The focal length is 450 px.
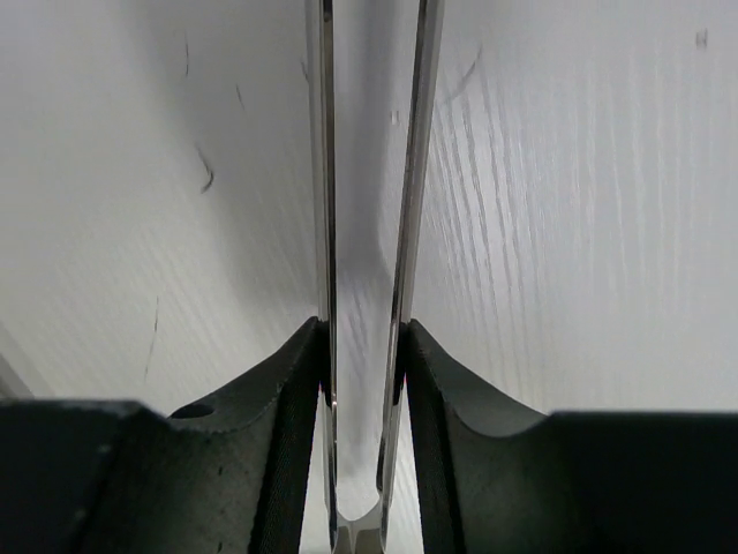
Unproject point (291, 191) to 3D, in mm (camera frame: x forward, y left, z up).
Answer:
(145, 26, 27)

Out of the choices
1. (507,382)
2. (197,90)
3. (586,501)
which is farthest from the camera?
(507,382)

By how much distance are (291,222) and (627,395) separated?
15.7 cm

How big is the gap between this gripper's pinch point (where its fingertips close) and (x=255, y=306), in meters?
0.041

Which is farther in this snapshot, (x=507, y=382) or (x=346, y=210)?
(x=507, y=382)

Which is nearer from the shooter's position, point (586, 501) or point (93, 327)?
point (586, 501)

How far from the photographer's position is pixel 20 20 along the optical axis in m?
0.121

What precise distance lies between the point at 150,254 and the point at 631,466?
0.152 metres

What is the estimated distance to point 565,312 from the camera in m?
0.171

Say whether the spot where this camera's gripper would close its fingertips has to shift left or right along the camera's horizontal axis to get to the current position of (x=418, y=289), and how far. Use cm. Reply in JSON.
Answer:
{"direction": "right", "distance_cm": 2.0}

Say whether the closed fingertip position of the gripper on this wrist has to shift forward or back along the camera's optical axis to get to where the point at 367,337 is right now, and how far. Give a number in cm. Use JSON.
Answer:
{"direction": "forward", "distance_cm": 1.9}

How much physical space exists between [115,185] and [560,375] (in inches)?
6.98

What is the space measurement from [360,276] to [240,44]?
0.263 ft

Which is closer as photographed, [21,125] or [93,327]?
[21,125]

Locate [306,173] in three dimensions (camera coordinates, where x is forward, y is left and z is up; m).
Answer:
(0.143, 0.020, 0.032)

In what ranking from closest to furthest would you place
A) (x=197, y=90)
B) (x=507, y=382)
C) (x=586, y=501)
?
(x=586, y=501), (x=197, y=90), (x=507, y=382)

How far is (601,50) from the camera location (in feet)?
0.435

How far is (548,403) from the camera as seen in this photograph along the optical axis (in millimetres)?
189

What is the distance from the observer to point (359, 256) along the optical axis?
156mm

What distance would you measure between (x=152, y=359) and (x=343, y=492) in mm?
102

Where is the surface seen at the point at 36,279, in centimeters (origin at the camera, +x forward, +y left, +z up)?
(15.2, 11.4, -0.1)

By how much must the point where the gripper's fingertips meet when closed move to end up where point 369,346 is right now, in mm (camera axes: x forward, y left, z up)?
(21, -2, -8)

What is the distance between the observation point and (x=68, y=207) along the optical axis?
0.143 m

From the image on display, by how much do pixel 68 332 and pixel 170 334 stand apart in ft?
0.118

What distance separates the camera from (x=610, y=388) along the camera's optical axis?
0.188 metres

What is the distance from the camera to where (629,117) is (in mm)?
141

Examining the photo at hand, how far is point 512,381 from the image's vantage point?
7.21 inches
